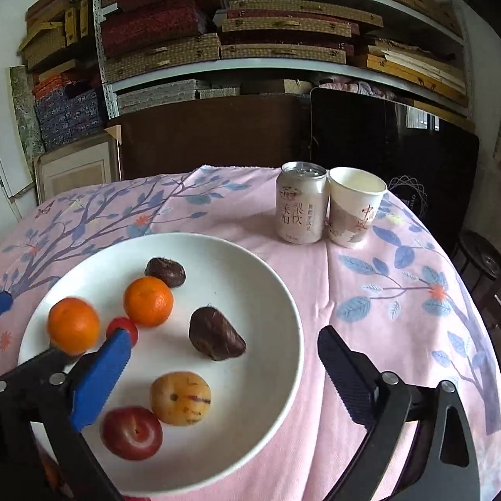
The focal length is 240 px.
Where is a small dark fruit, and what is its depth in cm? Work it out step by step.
Position in the image: (214, 336)
Edges: (193, 312), (230, 357)
Span in the image = √((230 − 193)² + (357 − 312)²) = 58 px
Actual span ≈ 4.2 cm
Distance = focal length × actual span / span in the image = 240 × 4.2 / 58 = 17.4 cm
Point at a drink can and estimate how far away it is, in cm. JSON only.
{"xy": [303, 185], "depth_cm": 23.3}
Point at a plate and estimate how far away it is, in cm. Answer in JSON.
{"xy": [254, 387], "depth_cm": 15.2}
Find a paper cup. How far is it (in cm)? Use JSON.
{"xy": [357, 192], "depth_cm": 21.0}
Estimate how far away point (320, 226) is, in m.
0.266
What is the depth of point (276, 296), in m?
0.193
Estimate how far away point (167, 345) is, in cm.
19.0
